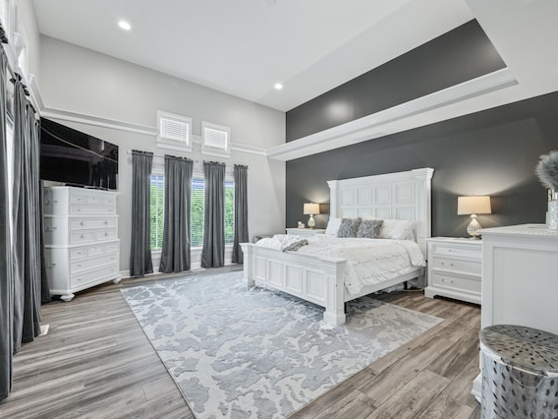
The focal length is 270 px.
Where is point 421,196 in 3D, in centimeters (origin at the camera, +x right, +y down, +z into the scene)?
(234, -22, 429)

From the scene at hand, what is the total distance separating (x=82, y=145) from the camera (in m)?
4.11

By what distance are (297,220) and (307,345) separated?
4706 mm

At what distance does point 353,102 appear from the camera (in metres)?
5.54

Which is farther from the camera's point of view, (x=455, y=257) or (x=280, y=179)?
(x=280, y=179)

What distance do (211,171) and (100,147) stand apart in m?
2.03

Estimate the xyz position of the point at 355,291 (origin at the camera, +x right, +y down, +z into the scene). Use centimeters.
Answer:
(85, 91, 295)

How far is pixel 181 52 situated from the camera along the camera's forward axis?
4716 millimetres

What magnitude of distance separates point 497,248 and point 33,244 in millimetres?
4015

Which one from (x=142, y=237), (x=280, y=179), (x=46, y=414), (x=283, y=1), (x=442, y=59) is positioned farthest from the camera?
(x=280, y=179)

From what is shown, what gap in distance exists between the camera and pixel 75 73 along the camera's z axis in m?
4.56

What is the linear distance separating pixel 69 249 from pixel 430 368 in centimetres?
436

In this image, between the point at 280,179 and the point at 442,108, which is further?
the point at 280,179

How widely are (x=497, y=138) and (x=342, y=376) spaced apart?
375 centimetres

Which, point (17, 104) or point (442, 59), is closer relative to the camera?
point (17, 104)

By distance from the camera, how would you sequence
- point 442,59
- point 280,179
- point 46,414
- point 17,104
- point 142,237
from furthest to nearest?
point 280,179 > point 142,237 > point 442,59 > point 17,104 > point 46,414

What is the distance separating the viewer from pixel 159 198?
5391mm

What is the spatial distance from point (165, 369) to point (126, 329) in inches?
40.3

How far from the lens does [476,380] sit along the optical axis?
168 centimetres

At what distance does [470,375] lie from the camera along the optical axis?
6.28ft

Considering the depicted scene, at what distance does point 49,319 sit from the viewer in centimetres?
305

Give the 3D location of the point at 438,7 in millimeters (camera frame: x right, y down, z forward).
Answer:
(2158, -2723, 3533)

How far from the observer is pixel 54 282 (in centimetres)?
366
